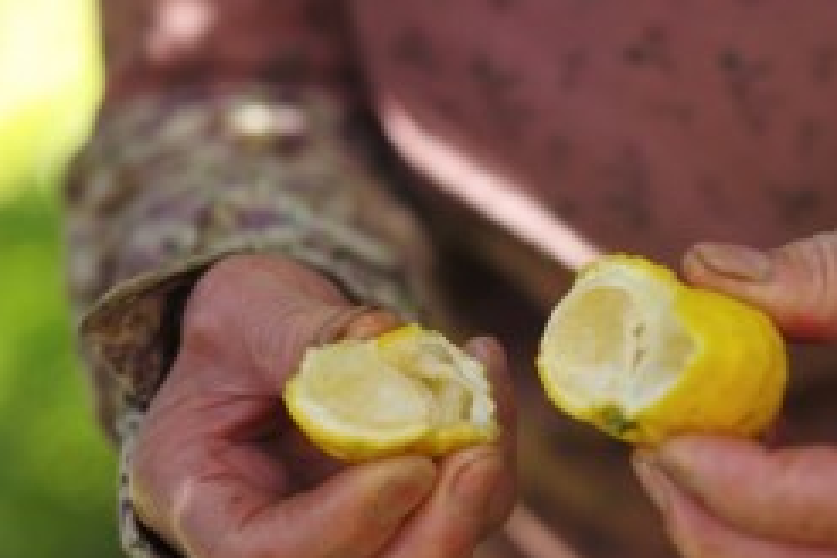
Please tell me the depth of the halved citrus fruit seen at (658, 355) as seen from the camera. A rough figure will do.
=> The halved citrus fruit seen at (658, 355) sits 30 inches from the camera.
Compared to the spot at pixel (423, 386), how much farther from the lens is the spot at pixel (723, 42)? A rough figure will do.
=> Compared with the spot at pixel (423, 386), the spot at pixel (723, 42) is farther from the lens by 5 inches.
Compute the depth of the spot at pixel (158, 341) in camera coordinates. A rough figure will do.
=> Seen from the camera, the spot at pixel (158, 341) lies at a depth of 34 inches.
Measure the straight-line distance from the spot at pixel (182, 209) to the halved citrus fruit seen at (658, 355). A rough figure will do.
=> The halved citrus fruit seen at (658, 355) lies at a distance from the spot at pixel (182, 209) of about 8 inches.
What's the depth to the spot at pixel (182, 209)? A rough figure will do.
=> The camera's distance to the spot at pixel (182, 209) comes out to 37 inches.
